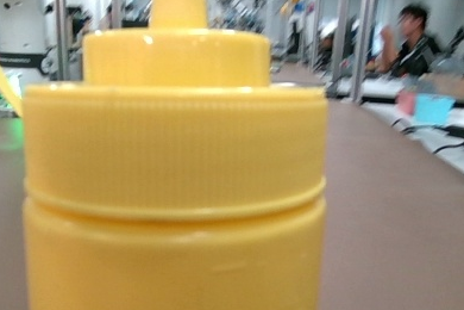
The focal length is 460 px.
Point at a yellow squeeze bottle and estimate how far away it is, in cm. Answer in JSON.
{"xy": [176, 208], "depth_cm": 7.7}
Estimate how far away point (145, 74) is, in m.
0.084
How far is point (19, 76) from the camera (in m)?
1.150
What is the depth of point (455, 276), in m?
0.440
